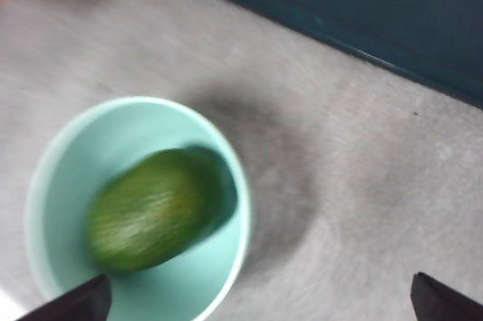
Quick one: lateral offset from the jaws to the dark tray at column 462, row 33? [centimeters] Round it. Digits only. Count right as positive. 10
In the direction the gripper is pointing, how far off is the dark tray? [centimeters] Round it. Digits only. 12
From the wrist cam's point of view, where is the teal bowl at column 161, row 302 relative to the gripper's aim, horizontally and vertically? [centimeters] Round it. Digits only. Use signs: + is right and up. -5, -6
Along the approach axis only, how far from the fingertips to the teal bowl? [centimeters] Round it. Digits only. 8
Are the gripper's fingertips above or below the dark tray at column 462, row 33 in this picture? below
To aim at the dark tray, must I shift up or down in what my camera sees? up
